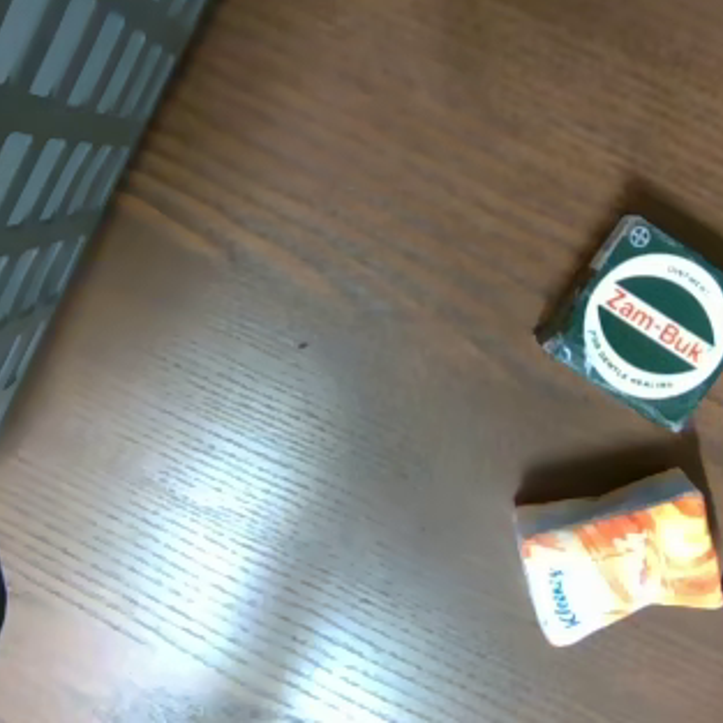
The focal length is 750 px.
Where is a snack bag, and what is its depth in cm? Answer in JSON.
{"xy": [615, 548], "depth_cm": 28.8}
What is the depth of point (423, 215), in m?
0.314
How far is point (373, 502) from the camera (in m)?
0.329
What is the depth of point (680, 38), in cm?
29.9
